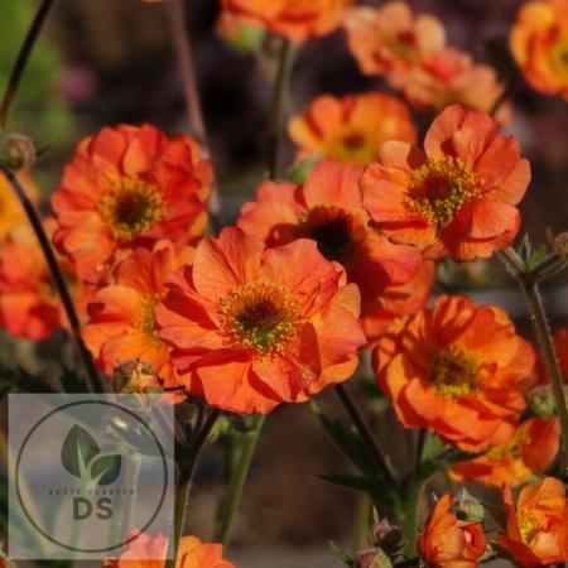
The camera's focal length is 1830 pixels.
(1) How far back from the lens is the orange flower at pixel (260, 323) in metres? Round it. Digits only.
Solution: 0.34
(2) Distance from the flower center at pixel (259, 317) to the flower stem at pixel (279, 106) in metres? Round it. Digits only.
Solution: 0.15
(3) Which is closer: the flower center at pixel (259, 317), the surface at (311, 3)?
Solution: flower center at pixel (259, 317)
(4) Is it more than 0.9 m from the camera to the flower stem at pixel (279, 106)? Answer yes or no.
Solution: no
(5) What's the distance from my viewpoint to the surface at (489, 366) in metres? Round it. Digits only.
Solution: 0.38
